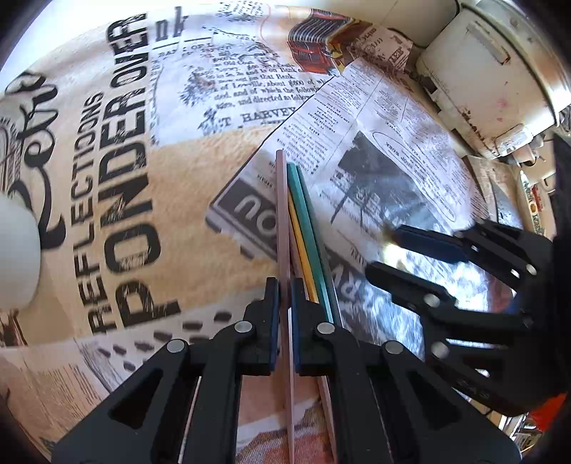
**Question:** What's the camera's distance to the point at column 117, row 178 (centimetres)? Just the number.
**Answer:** 11.5

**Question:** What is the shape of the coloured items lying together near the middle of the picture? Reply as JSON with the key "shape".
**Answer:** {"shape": "long, thin and straight"}

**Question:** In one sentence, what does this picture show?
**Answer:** A black gripper is over several thin, differently coloured sticks lying side by side on a surface covered with printed words and pictures.

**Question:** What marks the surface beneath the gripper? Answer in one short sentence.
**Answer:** It is covered with printed lettering and pictures.

